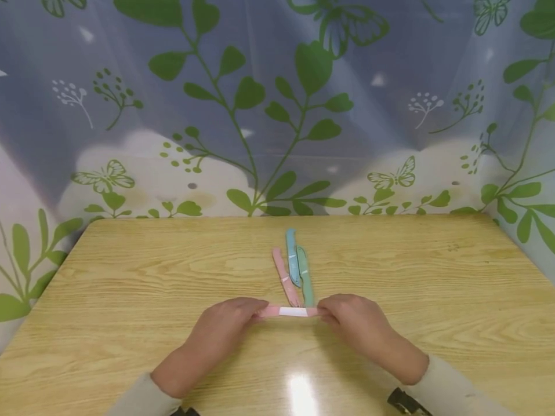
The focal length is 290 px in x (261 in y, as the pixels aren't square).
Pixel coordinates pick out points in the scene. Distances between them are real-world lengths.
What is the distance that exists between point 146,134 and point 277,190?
0.917 ft

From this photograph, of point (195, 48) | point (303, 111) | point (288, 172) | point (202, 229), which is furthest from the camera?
point (202, 229)

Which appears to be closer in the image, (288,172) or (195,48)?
(195,48)

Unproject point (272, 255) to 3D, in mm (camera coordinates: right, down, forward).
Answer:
(-10, 113, 625)

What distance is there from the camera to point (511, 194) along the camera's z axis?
2.085 ft

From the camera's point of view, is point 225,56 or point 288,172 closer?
point 225,56

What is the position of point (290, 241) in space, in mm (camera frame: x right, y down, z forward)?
(30, 84, 653)

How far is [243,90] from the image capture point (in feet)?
1.568

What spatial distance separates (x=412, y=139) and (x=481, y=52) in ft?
0.600

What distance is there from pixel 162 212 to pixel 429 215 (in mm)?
668

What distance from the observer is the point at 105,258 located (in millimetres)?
631

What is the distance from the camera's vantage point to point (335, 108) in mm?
490

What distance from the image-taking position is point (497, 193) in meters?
0.664

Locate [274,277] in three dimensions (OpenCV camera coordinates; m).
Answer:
(-0.006, 0.154, 0.579)

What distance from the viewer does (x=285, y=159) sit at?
0.590 meters

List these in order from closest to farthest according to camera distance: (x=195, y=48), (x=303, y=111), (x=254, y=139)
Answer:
(x=195, y=48) < (x=303, y=111) < (x=254, y=139)

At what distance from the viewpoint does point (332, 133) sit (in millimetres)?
532

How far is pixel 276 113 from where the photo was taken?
1.668ft

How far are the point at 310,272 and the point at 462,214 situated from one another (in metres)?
0.461

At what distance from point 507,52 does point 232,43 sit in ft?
1.456

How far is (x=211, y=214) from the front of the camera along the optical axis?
2.365 ft

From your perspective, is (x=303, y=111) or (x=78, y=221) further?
(x=78, y=221)

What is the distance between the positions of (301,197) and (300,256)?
15.2 cm
